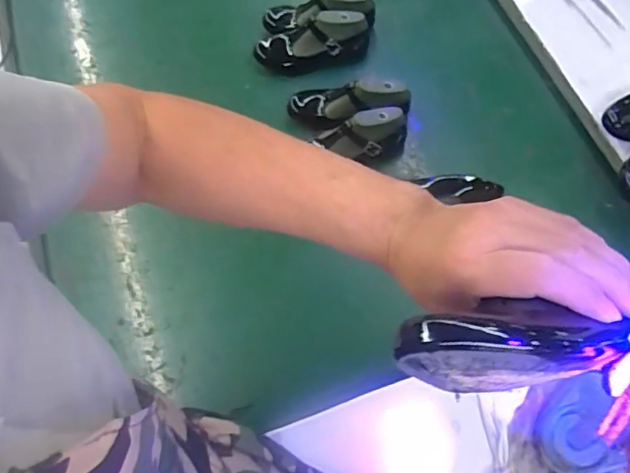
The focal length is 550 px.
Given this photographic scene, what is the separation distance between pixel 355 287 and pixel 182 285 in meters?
0.253

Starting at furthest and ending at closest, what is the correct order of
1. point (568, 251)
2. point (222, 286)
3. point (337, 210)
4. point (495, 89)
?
point (495, 89), point (222, 286), point (337, 210), point (568, 251)

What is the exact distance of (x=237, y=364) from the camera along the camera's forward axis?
748mm

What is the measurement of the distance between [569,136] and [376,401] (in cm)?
51.2

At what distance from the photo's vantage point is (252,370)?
73.9cm

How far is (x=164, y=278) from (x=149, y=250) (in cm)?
5.0

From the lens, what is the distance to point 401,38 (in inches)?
39.31

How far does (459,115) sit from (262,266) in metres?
0.414

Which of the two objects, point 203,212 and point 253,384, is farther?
point 253,384

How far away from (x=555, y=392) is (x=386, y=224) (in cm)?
40.1

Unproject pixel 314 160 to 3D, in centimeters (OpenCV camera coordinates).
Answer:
(0.0, -5.5, 39.1)

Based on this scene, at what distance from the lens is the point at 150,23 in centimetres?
109.9

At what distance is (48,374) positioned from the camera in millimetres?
246

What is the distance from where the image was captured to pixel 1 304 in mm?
232

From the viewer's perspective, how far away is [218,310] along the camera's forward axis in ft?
2.607

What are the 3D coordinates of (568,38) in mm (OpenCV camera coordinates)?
(423, -331, 892)

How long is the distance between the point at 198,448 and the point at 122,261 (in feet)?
1.501

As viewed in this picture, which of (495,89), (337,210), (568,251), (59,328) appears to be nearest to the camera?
(59,328)

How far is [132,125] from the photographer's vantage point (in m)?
0.384

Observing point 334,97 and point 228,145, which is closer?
point 228,145

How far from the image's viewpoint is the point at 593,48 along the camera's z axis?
2.894 feet

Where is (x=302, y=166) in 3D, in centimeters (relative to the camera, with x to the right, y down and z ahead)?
(-0.9, -5.0, 39.0)
